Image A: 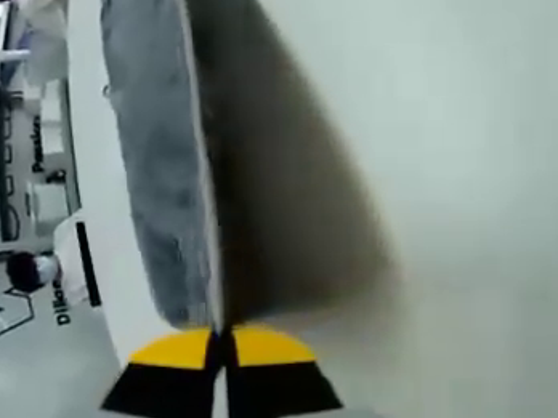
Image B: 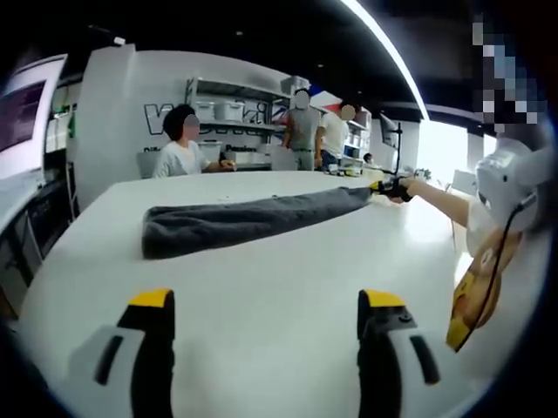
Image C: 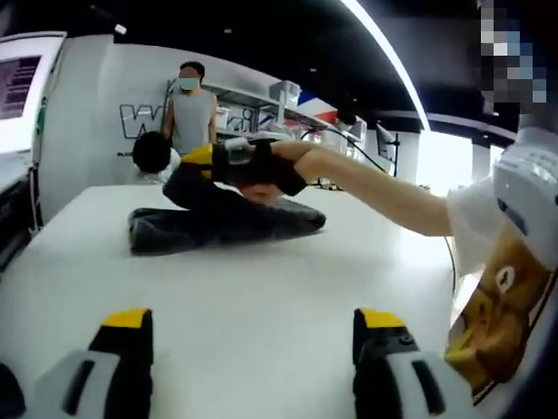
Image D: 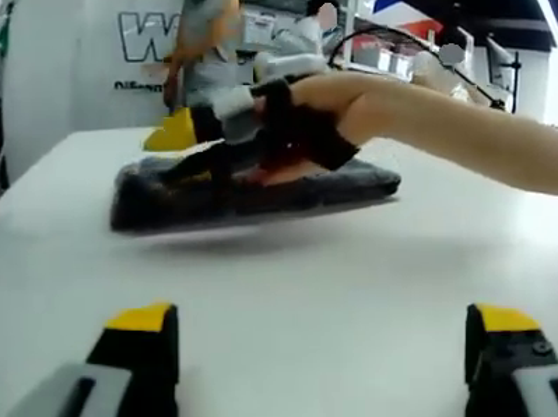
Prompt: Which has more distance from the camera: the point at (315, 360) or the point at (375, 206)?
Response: the point at (375, 206)

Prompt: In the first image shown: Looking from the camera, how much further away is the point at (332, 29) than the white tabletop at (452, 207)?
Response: 2.6cm

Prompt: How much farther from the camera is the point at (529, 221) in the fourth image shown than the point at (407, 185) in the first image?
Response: 18.1cm

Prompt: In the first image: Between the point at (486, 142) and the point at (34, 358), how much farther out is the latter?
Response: 193.2cm

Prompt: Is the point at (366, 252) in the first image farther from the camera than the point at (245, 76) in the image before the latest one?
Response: nope

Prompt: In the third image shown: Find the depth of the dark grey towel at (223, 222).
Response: 32.5cm

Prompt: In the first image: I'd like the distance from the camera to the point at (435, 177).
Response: 11.7cm

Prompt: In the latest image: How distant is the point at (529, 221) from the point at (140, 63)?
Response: 266.2cm

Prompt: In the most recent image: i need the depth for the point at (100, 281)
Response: 19.4cm

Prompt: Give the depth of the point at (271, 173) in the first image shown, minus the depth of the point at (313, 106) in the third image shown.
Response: -400.9cm

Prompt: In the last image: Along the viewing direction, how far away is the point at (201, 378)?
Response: 13.1cm

